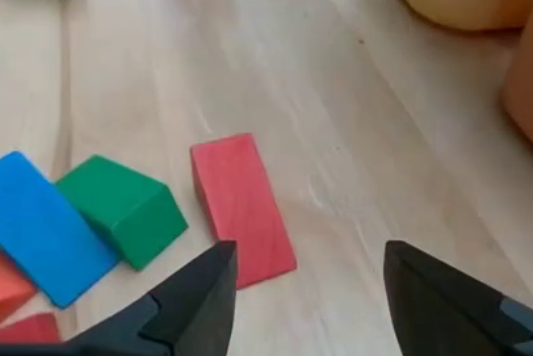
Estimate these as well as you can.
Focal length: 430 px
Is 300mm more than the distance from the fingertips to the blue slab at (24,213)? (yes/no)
yes
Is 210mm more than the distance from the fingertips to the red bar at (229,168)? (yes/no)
yes
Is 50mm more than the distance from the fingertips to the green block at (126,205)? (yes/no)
no
